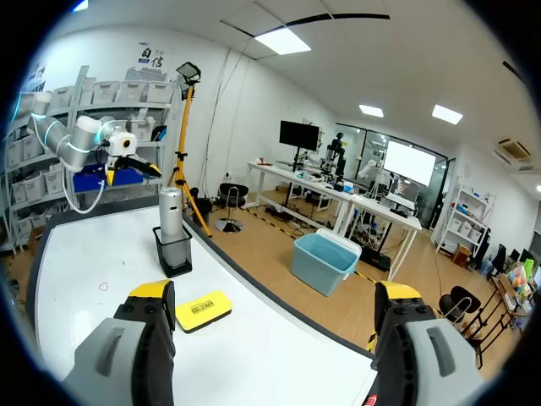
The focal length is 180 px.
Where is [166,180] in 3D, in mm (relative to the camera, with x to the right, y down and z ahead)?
(-1481, -361, 2083)

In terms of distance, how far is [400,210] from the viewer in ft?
5.32

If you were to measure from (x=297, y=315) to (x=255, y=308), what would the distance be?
8.9 centimetres

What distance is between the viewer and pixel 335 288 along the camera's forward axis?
1.33m

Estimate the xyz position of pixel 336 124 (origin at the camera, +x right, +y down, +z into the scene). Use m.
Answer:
(2.089, -2.822, 5.399)

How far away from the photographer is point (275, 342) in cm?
25.3

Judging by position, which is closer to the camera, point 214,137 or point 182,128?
point 182,128

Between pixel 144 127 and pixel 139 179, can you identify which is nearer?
pixel 144 127

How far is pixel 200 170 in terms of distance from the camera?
2.53 meters

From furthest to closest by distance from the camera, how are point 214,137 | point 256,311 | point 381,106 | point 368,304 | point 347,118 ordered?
point 347,118 → point 381,106 → point 214,137 → point 368,304 → point 256,311

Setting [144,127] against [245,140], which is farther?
[245,140]

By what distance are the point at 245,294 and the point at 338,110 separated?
5760 mm

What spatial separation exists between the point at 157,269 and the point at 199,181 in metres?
2.46

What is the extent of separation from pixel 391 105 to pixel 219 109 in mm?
3599

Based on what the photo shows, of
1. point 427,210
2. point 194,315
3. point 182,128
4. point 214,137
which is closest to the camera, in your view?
point 194,315

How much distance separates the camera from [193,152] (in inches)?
91.88

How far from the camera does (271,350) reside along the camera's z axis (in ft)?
0.77

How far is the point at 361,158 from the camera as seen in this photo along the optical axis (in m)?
5.01

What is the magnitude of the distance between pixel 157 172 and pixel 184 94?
1973 millimetres

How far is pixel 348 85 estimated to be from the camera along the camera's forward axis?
2766 millimetres

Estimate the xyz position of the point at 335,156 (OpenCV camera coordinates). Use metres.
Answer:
(1.296, -1.101, 3.585)

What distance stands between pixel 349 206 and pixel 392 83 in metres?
2.48

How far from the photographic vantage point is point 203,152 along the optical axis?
8.070ft
